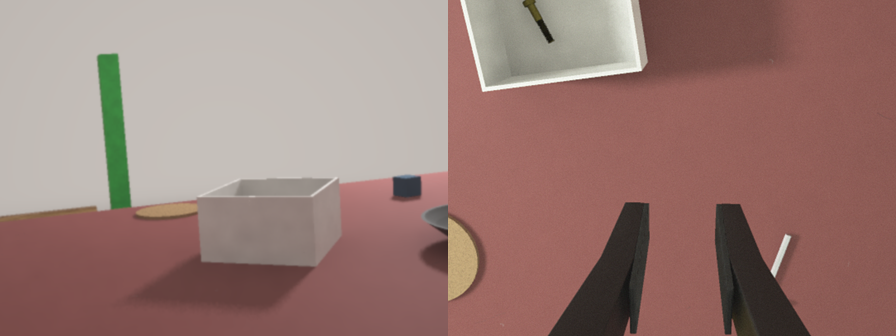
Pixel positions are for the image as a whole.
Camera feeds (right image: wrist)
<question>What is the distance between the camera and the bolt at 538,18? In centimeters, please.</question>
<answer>38.7</answer>
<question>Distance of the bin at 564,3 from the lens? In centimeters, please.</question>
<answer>39.0</answer>
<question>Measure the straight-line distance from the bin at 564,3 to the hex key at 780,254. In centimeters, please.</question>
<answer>26.6</answer>
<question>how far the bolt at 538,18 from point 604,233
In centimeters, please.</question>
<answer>18.1</answer>
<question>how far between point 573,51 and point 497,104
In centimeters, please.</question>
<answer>7.6</answer>
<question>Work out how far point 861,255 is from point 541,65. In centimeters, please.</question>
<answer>30.8</answer>
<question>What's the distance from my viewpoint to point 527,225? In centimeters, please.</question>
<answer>44.8</answer>
